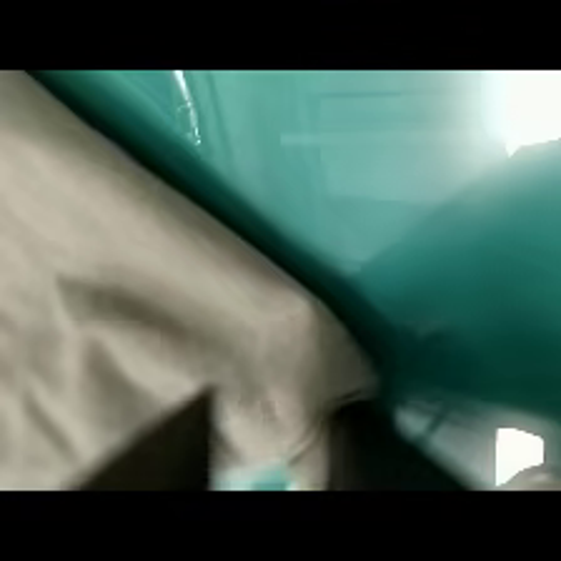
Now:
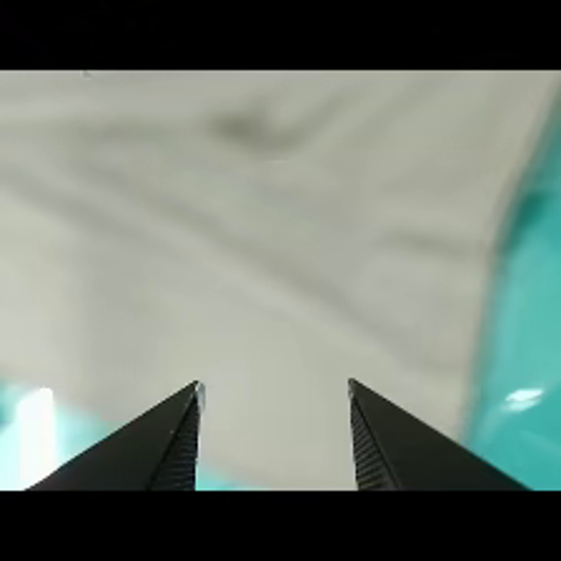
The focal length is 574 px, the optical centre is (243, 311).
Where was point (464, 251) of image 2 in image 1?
out of view
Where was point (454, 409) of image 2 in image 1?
out of view
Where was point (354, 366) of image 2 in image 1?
out of view
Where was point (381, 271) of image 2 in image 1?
out of view
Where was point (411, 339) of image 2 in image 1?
out of view
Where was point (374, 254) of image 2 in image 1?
out of view
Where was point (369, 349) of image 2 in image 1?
out of view
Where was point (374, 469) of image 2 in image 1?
on the gripper
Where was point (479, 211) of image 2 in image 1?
out of view
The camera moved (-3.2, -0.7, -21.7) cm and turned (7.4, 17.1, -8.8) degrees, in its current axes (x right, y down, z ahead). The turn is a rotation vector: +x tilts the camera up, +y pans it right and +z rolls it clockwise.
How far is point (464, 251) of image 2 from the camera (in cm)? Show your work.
Same point in image 1: out of view, so can't triangulate
Depth by eye ≈ 28.9 cm
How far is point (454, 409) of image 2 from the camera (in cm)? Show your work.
Same point in image 1: out of view, so can't triangulate
Depth by eye ≈ 31.6 cm
